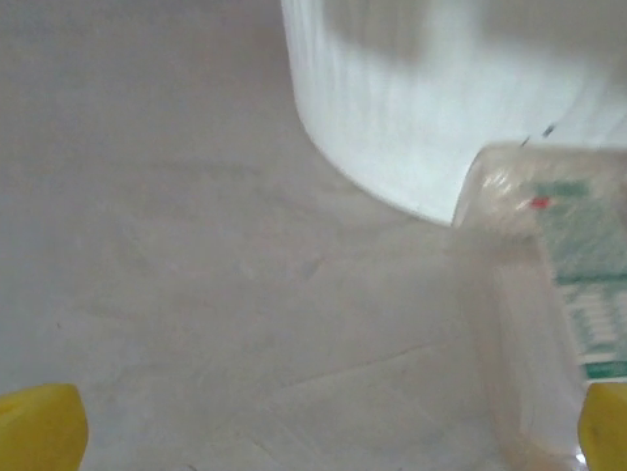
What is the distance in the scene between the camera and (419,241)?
0.750ft

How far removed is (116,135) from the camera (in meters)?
0.27

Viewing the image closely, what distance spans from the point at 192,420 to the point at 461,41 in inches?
6.15

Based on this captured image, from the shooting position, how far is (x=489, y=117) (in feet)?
0.57

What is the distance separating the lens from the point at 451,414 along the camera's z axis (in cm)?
18.3

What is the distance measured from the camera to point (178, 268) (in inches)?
8.74

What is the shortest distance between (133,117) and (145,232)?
0.272 feet

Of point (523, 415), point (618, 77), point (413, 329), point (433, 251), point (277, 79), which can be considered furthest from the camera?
point (277, 79)

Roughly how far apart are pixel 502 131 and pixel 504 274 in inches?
2.73

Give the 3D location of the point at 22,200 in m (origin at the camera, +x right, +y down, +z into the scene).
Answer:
(-0.139, -0.017, 0.247)

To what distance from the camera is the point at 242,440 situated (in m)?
0.18

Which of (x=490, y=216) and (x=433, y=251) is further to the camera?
(x=433, y=251)

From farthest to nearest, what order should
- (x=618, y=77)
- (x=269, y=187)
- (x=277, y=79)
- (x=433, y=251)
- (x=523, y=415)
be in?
(x=277, y=79) → (x=269, y=187) → (x=433, y=251) → (x=523, y=415) → (x=618, y=77)

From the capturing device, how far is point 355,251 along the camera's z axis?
0.742ft

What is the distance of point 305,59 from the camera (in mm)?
221

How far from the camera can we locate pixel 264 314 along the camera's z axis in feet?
0.68

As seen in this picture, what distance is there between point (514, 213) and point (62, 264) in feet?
0.61

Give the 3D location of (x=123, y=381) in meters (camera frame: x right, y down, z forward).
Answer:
(-0.070, 0.054, 0.192)

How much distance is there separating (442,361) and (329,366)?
1.68 inches

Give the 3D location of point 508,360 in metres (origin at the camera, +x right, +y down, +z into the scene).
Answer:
(0.075, 0.048, 0.195)

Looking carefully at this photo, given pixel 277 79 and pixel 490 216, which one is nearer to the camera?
pixel 490 216

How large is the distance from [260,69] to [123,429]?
213mm

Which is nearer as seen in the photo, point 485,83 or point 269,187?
point 485,83
